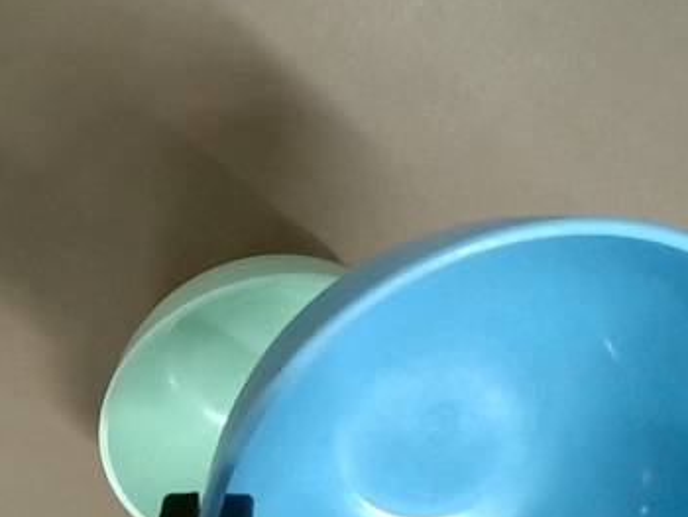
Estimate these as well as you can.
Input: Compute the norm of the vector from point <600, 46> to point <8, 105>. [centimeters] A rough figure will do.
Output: From point <600, 46> to point <8, 105> it is 23 centimeters.
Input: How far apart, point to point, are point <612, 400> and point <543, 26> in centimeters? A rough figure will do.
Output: A straight line from point <612, 400> to point <543, 26> would be 17 centimeters long.
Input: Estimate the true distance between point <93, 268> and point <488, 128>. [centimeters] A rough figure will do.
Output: distance from point <93, 268> to point <488, 128> is roughly 17 centimeters
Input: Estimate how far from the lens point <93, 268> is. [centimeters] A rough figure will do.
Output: Measured from the camera, point <93, 268> is 30 centimeters away.
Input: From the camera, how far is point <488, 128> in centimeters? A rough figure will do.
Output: The camera sees point <488, 128> at a depth of 31 centimeters.
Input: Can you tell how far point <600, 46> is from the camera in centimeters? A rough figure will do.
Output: The distance between the lens and point <600, 46> is 31 centimeters.
